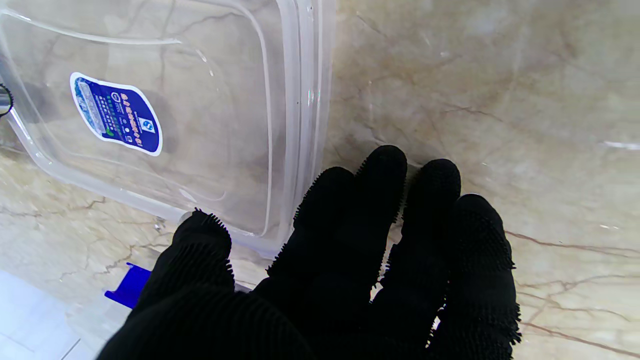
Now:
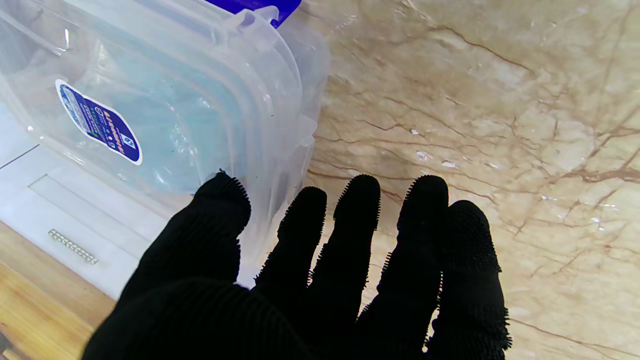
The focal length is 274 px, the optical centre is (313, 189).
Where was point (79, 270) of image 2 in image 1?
out of view
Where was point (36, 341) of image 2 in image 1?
out of view
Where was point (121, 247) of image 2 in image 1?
out of view
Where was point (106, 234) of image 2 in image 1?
out of view
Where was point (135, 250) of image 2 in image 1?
out of view
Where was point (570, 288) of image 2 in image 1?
out of view
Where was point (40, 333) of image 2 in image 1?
out of view
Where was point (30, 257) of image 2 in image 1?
out of view
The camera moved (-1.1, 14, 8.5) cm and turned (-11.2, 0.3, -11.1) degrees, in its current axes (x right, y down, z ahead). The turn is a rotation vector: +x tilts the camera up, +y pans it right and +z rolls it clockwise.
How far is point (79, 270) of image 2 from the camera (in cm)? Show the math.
Same point in image 1: out of view, so can't triangulate
Depth: about 33.1 cm
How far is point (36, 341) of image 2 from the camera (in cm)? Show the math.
Same point in image 1: out of view, so can't triangulate
Depth: about 27.4 cm
